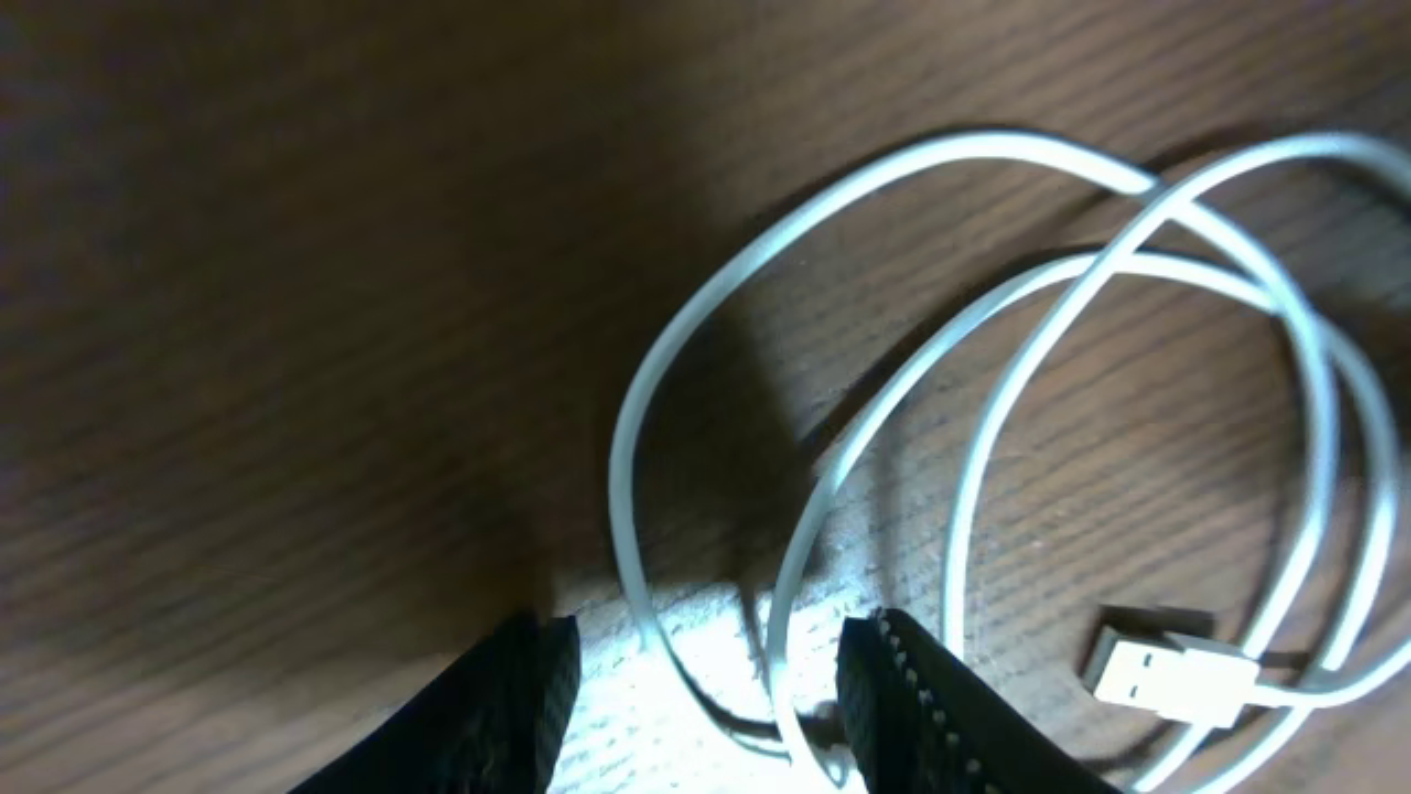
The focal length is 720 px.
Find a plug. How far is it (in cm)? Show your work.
Pixel: (1182, 676)
Edges: (1089, 660), (1252, 692)
Size in the image = sqrt((1252 - 1089)^2 + (692 - 660)^2) = 166 px
Real size: about 2.8 cm
Depth = focal length * real size / size in the image = 720 * 2.8 / 166 = 12.1 cm
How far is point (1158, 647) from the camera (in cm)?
11.8
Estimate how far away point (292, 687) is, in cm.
9.6
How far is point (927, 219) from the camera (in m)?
0.10
